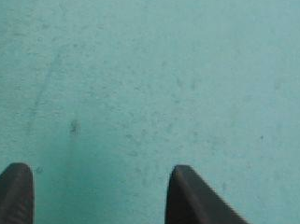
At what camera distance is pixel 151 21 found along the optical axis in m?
0.341

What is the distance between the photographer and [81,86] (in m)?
0.327

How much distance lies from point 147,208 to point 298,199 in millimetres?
107

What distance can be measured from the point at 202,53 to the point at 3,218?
272mm

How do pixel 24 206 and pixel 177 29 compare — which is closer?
pixel 24 206

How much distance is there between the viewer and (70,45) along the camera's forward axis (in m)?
0.329

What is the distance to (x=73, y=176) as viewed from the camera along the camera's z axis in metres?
0.321

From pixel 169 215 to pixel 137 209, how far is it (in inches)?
8.29

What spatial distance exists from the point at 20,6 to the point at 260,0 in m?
0.180

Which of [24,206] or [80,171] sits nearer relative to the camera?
[24,206]

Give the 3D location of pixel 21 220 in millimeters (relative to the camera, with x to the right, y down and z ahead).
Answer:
(-29, 24, 103)

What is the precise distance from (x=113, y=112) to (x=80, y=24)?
69 mm

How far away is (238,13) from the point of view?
35.3 cm

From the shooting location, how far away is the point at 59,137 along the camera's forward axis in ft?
1.056

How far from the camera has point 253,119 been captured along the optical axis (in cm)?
34.6

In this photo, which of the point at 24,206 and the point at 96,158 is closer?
the point at 24,206

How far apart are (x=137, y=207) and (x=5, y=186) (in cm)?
23.2

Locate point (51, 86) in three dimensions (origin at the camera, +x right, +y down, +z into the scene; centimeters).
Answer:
(-7.0, -1.8, 32.4)

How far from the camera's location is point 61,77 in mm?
325

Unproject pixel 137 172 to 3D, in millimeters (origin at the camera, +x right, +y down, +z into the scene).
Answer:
(-9, 42, 329)

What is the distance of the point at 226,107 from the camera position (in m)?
0.344
